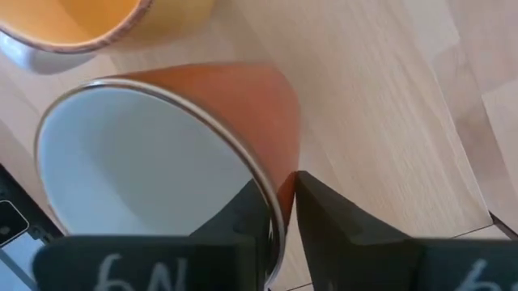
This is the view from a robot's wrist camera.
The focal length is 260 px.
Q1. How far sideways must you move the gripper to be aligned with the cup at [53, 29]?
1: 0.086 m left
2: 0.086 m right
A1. 1

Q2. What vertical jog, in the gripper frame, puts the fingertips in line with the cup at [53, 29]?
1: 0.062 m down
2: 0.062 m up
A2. 2

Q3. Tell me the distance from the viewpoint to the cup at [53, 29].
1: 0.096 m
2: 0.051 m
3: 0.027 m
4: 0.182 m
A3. 1

